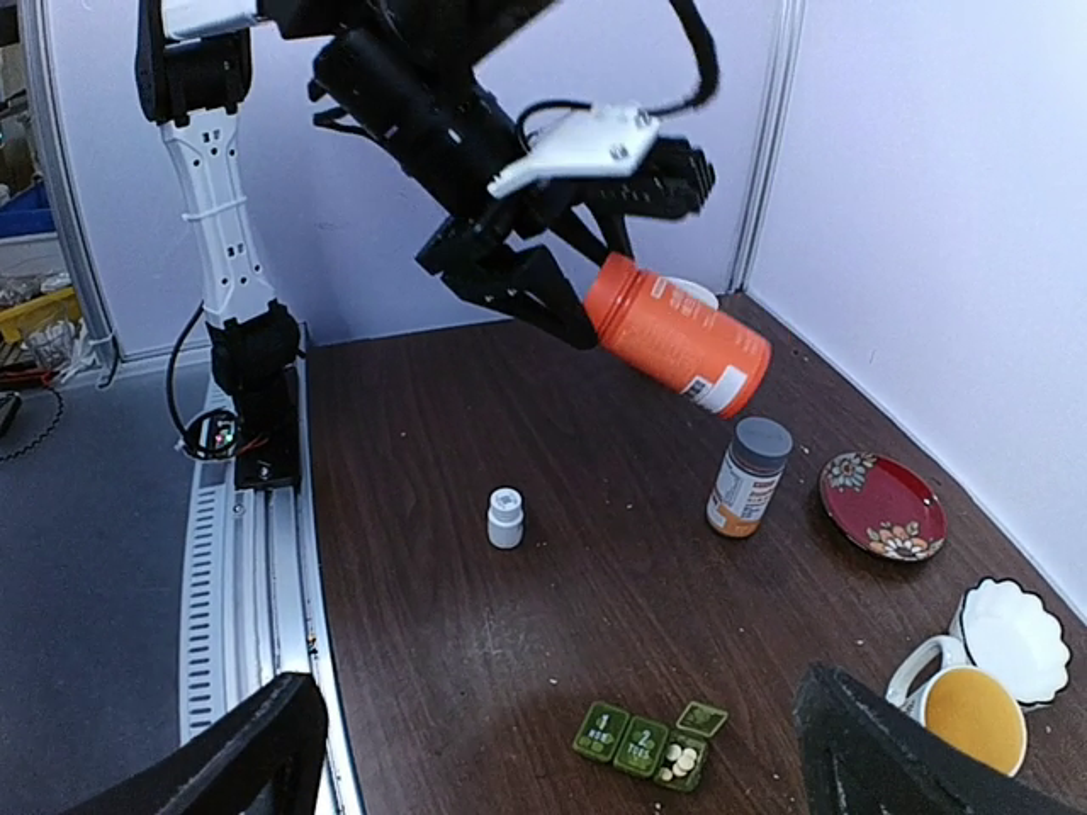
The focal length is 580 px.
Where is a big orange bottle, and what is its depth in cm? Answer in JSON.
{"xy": [704, 355], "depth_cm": 30.4}
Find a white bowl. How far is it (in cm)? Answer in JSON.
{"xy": [1013, 637], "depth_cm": 39.2}
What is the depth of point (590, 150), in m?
0.228
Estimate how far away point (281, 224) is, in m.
0.664
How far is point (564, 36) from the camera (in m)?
0.644
